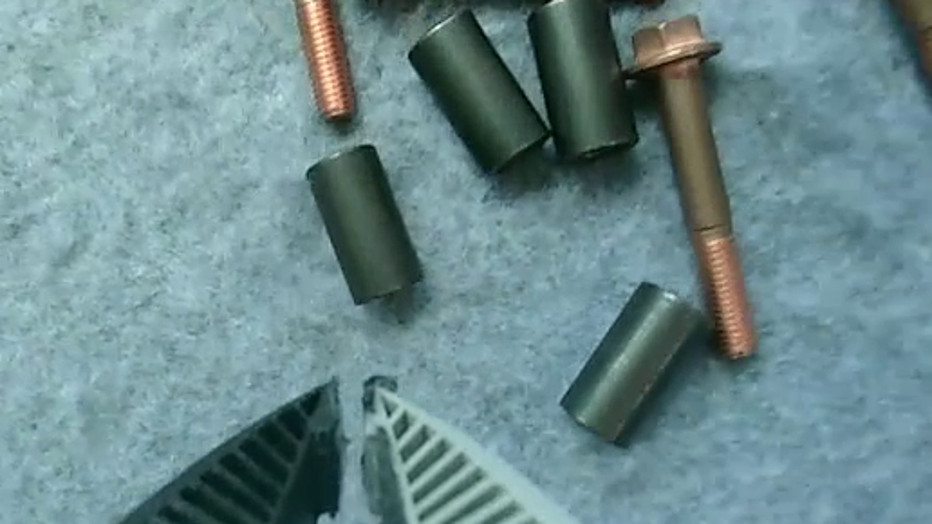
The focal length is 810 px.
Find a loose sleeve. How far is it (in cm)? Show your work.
Pixel: (365, 226)
Opposite edges: (336, 153), (391, 295)
Apparent size = √((391 - 336)² + (295 - 153)²) = 152 px
Actual size ≈ 3.5 cm
Distance from the camera = focal length · actual size / apparent size = 810 · 3.5 / 152 = 18.7 cm
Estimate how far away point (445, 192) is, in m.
0.199
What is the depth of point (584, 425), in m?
0.180
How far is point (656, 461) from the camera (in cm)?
19.1
